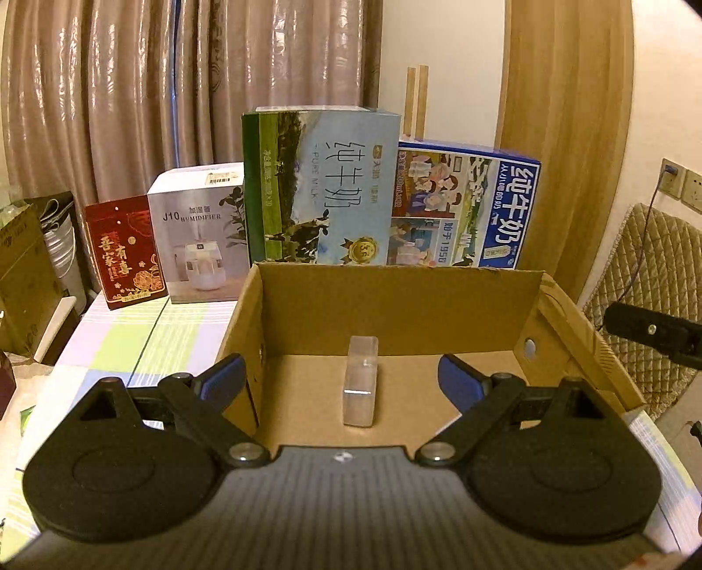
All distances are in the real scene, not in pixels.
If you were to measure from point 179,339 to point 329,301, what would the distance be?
0.737ft

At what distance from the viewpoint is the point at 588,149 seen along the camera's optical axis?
0.605m

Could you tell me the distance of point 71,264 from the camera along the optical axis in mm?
1052

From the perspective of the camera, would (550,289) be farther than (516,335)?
No

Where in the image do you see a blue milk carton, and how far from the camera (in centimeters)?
(464, 205), 51.3 centimeters

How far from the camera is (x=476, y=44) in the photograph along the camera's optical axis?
541mm

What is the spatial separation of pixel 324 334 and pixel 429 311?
12.4cm

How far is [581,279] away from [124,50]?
6.207ft

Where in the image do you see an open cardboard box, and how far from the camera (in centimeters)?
(395, 302), 35.5 centimeters

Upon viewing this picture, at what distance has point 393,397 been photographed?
1.140ft

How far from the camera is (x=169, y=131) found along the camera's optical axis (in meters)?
1.075

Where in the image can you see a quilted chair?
(649, 280)

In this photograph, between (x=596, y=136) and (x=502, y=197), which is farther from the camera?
(x=596, y=136)

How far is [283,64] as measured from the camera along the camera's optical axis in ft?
3.454

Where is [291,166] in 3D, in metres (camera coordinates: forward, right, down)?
(0.397, -0.066, -0.141)

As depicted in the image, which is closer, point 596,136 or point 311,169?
point 311,169

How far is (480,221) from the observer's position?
530 millimetres

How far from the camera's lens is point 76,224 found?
1097 millimetres

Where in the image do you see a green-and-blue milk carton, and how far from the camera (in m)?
[322, 188], 0.421 m

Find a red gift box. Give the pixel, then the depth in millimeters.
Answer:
(125, 254), 408 millimeters

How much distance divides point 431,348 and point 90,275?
5.307ft

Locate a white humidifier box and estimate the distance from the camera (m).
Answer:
(200,236), 0.418 m

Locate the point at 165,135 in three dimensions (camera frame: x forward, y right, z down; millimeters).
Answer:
(1073, -706, -566)
